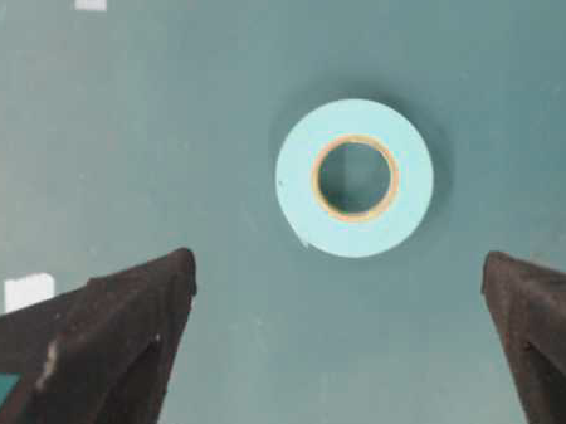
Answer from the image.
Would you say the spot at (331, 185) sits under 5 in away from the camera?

no

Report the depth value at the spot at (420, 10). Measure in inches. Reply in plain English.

Looking through the camera, the spot at (420, 10) is about 11.0 in away.

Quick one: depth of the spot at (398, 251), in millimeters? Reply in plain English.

The spot at (398, 251) has a depth from the camera of 288 mm.

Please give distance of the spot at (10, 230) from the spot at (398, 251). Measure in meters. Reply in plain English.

As the crow flies, the spot at (10, 230) to the spot at (398, 251) is 0.139 m.

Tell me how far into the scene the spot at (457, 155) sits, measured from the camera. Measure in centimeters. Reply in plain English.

The estimated depth of the spot at (457, 155) from the camera is 28.4 cm.

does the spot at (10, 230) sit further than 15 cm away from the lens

yes

